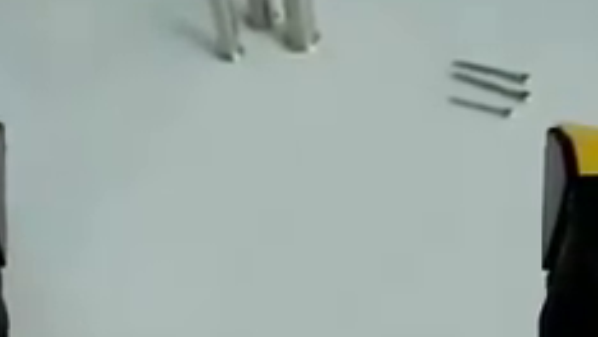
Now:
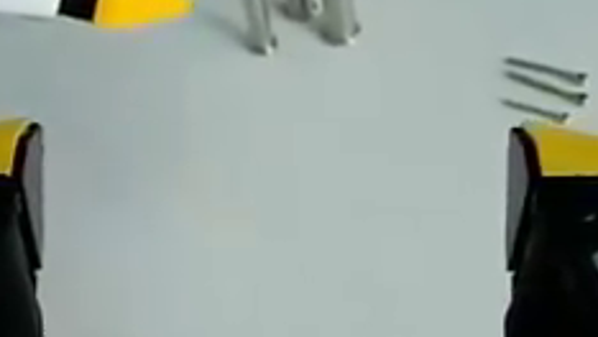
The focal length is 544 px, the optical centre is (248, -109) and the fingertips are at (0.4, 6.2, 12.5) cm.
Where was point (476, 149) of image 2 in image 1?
[433, 152]
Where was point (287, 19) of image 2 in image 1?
[251, 28]
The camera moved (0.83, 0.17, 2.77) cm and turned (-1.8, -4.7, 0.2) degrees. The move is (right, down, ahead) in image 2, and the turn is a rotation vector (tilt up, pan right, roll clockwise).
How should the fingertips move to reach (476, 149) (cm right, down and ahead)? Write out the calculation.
In image 1: (433, 152)
Lens distortion: too large to triangulate
Estimated depth ≈ 23.4 cm
Right of the camera ≈ 11.5 cm
Down from the camera ≈ 13.0 cm
Offset = (right, down, depth) − fingertips = (11.5, 13.0, 23.4) − (0.4, 6.2, 12.5) = (11.1, 6.8, 10.9) cm
Between the fingers? no
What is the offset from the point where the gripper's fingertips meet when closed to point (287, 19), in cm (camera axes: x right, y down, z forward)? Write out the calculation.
In image 1: (251, 28)
Lens distortion: too large to triangulate
Estimated depth ≈ 37.2 cm
Right of the camera ≈ 2.7 cm
Down from the camera ≈ 8.9 cm
Offset = (right, down, depth) − fingertips = (2.7, 8.9, 37.2) − (0.4, 6.2, 12.5) = (2.3, 2.7, 24.7) cm
Between the fingers? no
